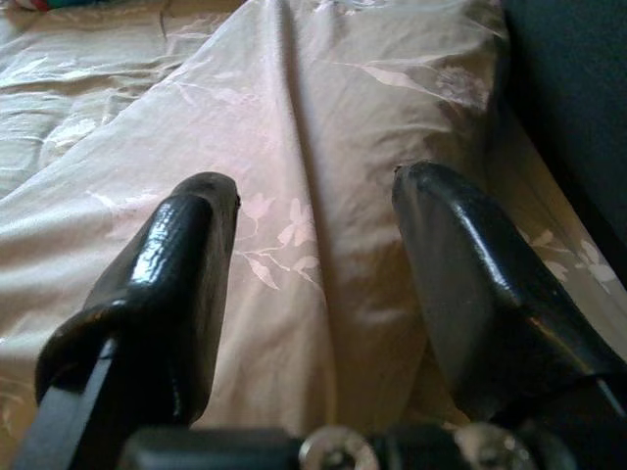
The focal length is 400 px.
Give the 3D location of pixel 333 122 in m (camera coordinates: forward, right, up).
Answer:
(0.316, 0.015, 0.088)

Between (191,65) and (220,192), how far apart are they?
1.372ft

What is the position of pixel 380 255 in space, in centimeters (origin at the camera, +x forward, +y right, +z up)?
(23.8, 3.9, -1.4)

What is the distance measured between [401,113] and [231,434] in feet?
0.993

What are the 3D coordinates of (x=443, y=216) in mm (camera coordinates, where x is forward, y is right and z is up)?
(71, 23, 3)

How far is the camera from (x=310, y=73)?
0.379m

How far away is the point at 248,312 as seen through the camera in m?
0.203

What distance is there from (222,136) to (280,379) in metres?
0.226

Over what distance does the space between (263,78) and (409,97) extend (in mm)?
149

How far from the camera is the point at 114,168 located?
0.324 meters

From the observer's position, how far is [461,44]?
0.378 meters

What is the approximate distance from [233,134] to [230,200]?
0.260 meters

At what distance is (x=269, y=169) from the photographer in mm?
287

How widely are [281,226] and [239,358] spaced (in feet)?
0.279

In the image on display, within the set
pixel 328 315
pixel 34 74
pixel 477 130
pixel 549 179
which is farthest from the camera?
pixel 34 74

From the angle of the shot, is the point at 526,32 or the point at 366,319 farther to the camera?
the point at 526,32

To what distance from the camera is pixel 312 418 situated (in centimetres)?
17.0

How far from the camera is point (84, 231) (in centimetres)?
27.5

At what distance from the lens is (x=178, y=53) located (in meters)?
0.650

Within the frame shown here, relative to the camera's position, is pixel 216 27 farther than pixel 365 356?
Yes

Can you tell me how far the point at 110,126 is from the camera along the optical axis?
0.374m

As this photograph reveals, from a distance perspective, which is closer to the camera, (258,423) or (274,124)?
(258,423)

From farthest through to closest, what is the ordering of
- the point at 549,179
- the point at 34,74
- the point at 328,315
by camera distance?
the point at 34,74 → the point at 549,179 → the point at 328,315
